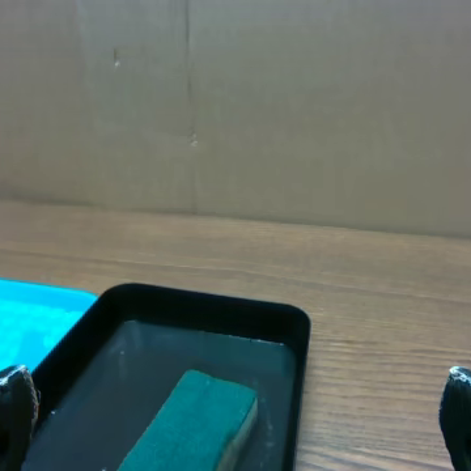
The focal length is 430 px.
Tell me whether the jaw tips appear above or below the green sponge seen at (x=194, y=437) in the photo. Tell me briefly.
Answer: The jaw tips appear above the green sponge seen at (x=194, y=437) in the photo.
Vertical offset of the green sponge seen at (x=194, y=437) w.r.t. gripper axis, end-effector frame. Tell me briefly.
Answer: About 150 mm down.
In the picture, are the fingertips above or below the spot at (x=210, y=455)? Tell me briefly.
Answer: The fingertips appear above the spot at (x=210, y=455) in the picture.
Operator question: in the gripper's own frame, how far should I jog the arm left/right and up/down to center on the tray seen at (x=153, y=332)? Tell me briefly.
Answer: Shift 77 mm to the left and 174 mm down.
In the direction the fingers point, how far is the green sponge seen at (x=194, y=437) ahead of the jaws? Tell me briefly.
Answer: Roughly 112 mm ahead of the tips.
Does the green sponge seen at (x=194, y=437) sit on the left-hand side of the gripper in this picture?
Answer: yes
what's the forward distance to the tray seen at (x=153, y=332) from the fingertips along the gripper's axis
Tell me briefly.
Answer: Looks like 245 mm.
